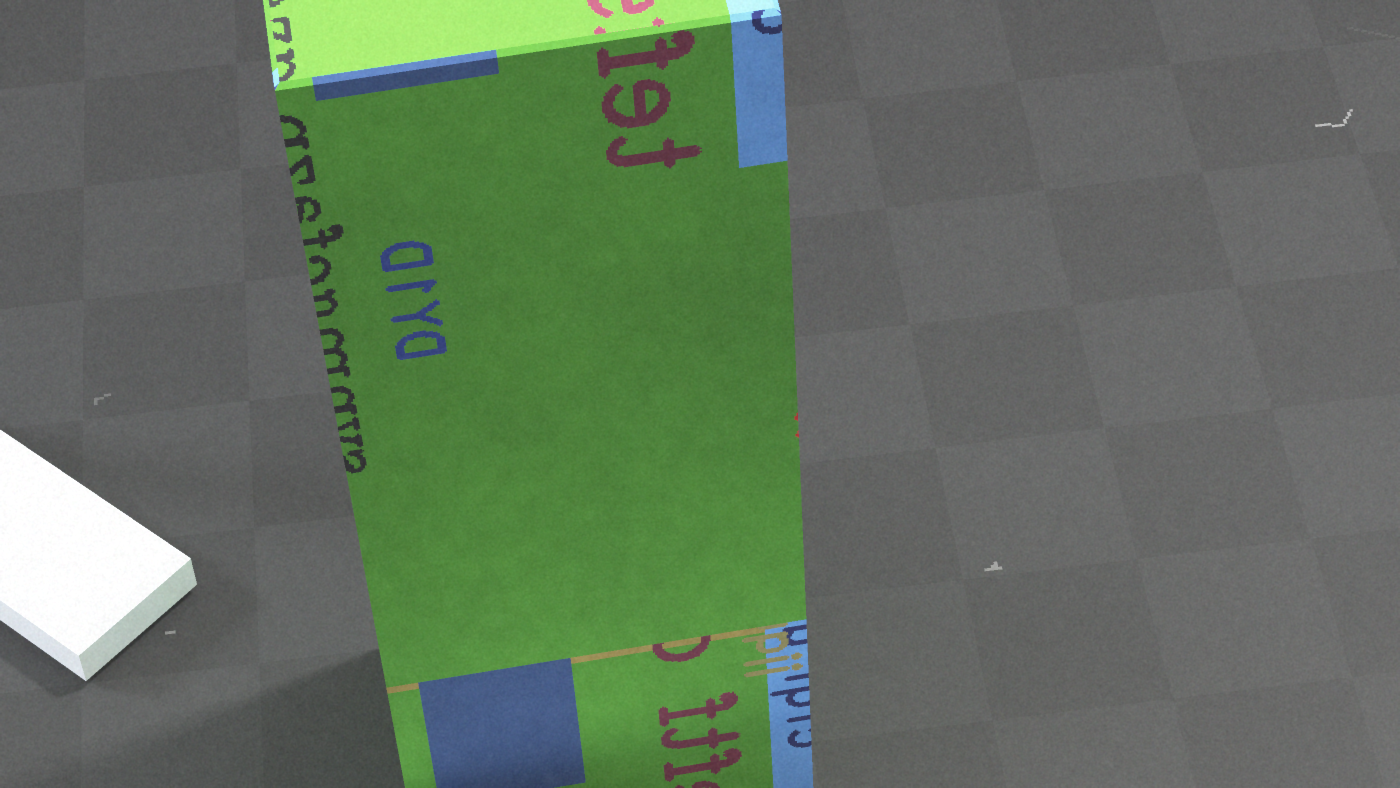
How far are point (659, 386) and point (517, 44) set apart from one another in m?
0.075

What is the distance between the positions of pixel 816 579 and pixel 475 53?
0.223m

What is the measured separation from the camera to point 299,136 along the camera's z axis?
501 mm

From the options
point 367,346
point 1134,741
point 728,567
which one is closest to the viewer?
point 367,346

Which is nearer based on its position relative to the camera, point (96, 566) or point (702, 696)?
point (702, 696)

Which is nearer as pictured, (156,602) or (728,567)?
(728,567)

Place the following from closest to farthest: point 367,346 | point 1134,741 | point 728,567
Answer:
point 367,346 → point 728,567 → point 1134,741

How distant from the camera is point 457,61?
49.6cm

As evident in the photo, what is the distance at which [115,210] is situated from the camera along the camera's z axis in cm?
77.3

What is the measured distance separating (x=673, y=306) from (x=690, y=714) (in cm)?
10.2

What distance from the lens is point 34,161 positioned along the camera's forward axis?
78.4 centimetres

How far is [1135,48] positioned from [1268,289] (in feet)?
0.255

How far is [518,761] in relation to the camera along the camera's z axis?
616 millimetres

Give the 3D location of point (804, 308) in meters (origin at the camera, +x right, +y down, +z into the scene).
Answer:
(0.022, -0.018, 0.744)

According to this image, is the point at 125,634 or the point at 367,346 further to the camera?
the point at 125,634

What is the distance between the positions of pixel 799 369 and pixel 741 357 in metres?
0.183

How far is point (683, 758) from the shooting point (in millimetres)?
624

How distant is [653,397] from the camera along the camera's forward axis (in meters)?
0.553

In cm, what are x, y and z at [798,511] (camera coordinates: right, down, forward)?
(1.6, 1.9, 58.0)

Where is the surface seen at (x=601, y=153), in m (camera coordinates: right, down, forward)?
(-0.014, -0.035, 0.513)

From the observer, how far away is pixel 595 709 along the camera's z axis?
60.9cm

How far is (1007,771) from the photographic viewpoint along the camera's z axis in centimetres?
66.3
